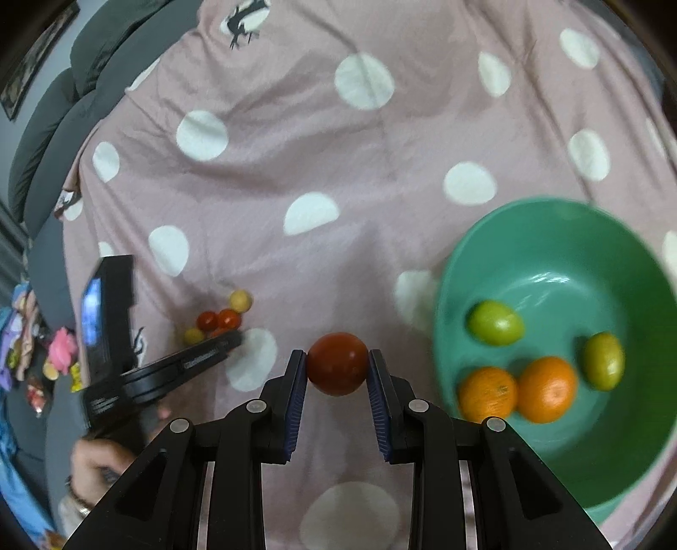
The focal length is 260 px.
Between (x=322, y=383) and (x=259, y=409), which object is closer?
(x=259, y=409)

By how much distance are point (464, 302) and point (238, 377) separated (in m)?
0.222

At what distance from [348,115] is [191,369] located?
11.39 inches

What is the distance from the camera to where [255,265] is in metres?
0.287

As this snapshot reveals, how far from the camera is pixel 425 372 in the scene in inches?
6.08

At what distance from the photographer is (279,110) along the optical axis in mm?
235

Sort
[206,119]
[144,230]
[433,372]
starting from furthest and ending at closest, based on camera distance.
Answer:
[144,230] → [206,119] → [433,372]

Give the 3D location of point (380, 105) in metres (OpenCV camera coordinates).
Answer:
(0.049, -0.212, 0.242)

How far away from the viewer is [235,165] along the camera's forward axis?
0.877 ft

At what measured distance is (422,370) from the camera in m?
0.156

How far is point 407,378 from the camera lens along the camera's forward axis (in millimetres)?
167

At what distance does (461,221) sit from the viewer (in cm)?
25.3

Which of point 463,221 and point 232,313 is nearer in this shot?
point 463,221

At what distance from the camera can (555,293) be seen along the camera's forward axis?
16.5 cm

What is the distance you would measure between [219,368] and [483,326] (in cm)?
26.0

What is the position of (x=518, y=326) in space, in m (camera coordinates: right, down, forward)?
(0.129, 0.026, 0.154)

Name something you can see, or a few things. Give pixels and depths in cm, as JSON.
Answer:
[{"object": "bedspread", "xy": [296, 169], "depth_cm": 28.6}, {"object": "oranges", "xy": [547, 389], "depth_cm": 11.2}, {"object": "bowl", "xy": [550, 262], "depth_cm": 16.5}]

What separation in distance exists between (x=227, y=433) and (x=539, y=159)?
0.401 m
